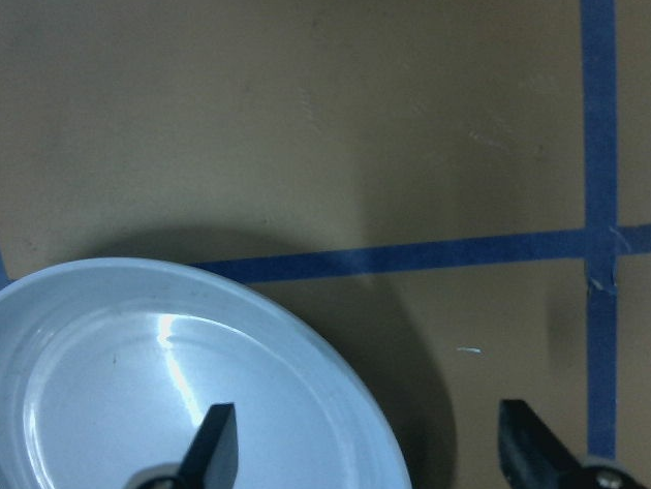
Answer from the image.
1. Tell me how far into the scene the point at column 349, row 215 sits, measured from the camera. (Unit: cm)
17.3
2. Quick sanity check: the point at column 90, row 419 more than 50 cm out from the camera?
No
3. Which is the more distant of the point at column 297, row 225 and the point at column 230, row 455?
point at column 297, row 225
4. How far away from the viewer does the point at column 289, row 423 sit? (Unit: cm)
19.2
